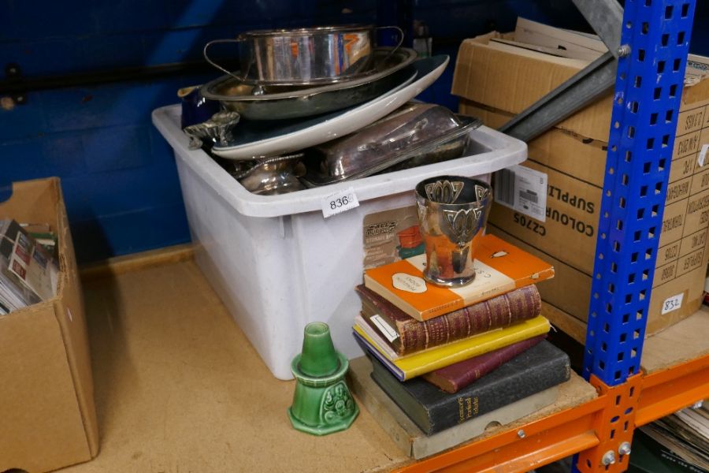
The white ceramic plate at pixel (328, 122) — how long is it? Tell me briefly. close to 1.1 ft
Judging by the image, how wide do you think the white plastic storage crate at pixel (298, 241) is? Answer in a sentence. I'd say 1.3 ft.
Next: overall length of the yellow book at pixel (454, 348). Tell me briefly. Best guess, 0.7 ft.
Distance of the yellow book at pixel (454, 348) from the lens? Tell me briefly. 4.2 ft or so.
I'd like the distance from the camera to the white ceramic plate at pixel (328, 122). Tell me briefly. 4.4 ft from the camera.
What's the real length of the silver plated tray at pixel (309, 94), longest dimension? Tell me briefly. around 0.9 ft
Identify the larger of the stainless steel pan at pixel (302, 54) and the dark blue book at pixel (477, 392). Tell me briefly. the stainless steel pan
